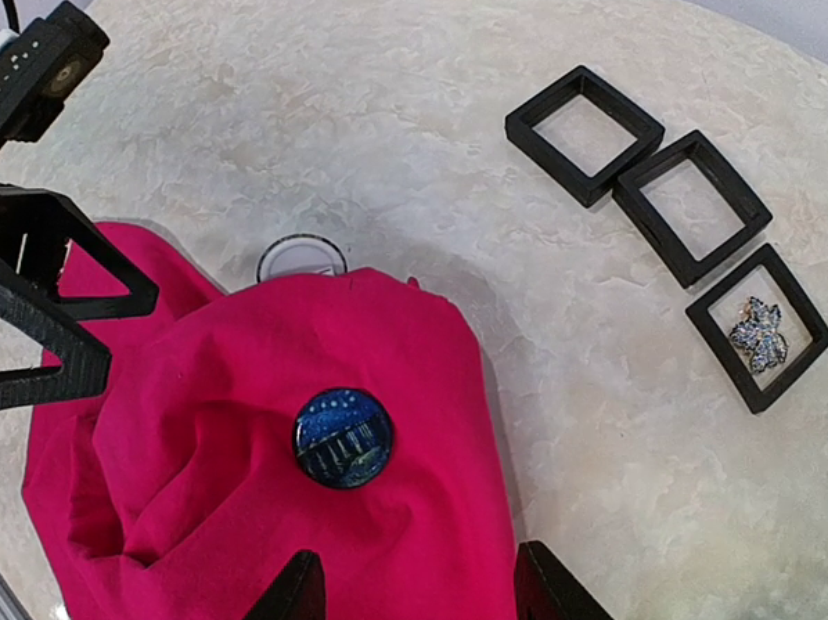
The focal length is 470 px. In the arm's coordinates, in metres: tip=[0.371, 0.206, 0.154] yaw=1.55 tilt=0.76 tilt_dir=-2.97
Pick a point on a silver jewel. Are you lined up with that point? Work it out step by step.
Silver jewel: pixel (759, 331)
Going straight down, the gripper lands at: (454, 520)
Error right in the picture ≈ 0.167 m
Error up in the picture ≈ 0.076 m
Picture right, in the arm's axes = (cos(yaw), sin(yaw)) = (cos(1.55), sin(1.55)) = (0.021, 1.000)
Picture up, in the arm's axes = (-sin(yaw), cos(yaw)) = (-1.000, 0.021)
Move = error right × picture right + error up × picture up = 0.167 × (0.021, 1.000) + 0.076 × (-1.000, 0.021) = (-0.072, 0.169) m
Target = tip + move = (0.371, 0.206) + (-0.072, 0.169) = (0.299, 0.375) m
Distance to move = √((-0.072)² + 0.169²) = 0.184 m
Lined up (within 0.02 m)? 0.184 ≥ 0.02, so no
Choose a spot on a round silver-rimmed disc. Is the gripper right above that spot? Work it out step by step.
Round silver-rimmed disc: pixel (302, 258)
Going straight down, the gripper lands at: (454, 520)
Error right in the picture ≈ -0.087 m
Error up in the picture ≈ 0.144 m
Picture right, in the arm's axes = (cos(yaw), sin(yaw)) = (cos(1.55), sin(1.55)) = (0.021, 1.000)
Picture up, in the arm's axes = (-sin(yaw), cos(yaw)) = (-1.000, 0.021)
Move = error right × picture right + error up × picture up = -0.087 × (0.021, 1.000) + 0.144 × (-1.000, 0.021) = (-0.146, -0.084) m
Target = tip + move = (0.371, 0.206) + (-0.146, -0.084) = (0.225, 0.122) m
Distance to move = √((-0.146)² + (-0.084)²) = 0.168 m
Lined up (within 0.02 m)? 0.168 ≥ 0.02, so no
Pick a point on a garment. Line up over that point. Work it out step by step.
Garment: pixel (240, 489)
Going straight down, the gripper lands at: (454, 520)
Error right in the picture ≈ -0.079 m
Error up in the picture ≈ 0.013 m
Picture right, in the arm's axes = (cos(yaw), sin(yaw)) = (cos(1.55), sin(1.55)) = (0.021, 1.000)
Picture up, in the arm's axes = (-sin(yaw), cos(yaw)) = (-1.000, 0.021)
Move = error right × picture right + error up × picture up = -0.079 × (0.021, 1.000) + 0.013 × (-1.000, 0.021) = (-0.015, -0.079) m
Target = tip + move = (0.371, 0.206) + (-0.015, -0.079) = (0.356, 0.127) m
Distance to move = √((-0.015)² + (-0.079)²) = 0.080 m
Already lined up (within 0.02 m)? 0.080 ≥ 0.02, so no
